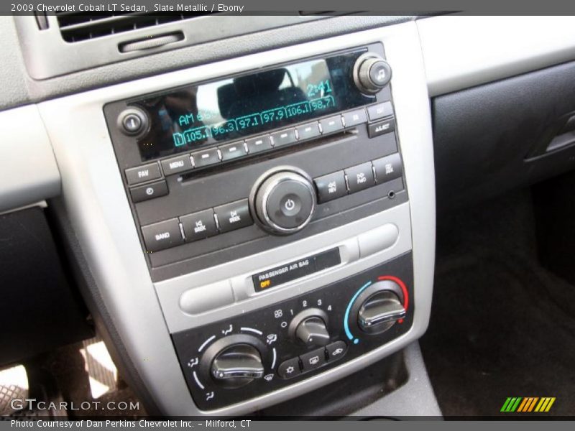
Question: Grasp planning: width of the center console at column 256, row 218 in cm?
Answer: 26.3 centimeters

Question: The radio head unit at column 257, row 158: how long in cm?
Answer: 18.0 centimeters

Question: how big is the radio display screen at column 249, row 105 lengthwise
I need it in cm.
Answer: 14.4 centimeters

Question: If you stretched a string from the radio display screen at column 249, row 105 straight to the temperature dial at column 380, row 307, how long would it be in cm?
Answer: 18.6 centimeters

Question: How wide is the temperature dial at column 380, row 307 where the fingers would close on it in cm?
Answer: 4.3 centimeters

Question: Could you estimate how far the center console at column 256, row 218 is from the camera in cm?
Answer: 54.9 centimeters

